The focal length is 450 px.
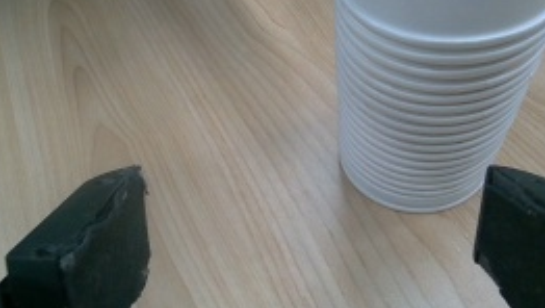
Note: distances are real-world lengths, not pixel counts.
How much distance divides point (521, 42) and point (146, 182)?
0.595 feet

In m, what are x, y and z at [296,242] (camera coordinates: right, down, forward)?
(0.011, 0.040, 0.206)

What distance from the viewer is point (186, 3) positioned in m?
0.323

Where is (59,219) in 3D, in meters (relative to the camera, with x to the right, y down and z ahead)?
(-0.035, 0.011, 0.073)

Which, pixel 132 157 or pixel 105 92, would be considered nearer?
pixel 132 157

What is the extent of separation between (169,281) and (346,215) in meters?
0.086

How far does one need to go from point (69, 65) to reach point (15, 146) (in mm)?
67

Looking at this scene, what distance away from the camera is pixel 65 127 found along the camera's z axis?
0.269 m

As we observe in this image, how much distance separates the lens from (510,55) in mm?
131

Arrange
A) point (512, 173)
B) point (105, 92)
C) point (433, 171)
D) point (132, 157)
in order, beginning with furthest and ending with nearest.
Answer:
point (105, 92) → point (132, 157) → point (433, 171) → point (512, 173)

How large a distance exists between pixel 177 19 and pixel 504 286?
0.278 metres

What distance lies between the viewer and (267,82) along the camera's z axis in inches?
10.50

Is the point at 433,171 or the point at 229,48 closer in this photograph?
the point at 433,171

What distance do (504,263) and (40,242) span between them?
0.265ft

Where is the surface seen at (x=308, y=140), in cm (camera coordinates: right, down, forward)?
(1.9, -0.7, 23.8)

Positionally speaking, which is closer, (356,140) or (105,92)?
(356,140)

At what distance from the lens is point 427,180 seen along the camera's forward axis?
0.599 feet

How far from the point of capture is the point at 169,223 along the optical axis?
0.221 m

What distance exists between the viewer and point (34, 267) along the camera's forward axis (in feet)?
0.205

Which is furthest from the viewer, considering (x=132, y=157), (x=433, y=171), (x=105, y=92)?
(x=105, y=92)

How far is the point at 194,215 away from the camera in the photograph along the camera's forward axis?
0.222 m

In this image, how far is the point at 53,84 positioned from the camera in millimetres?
294
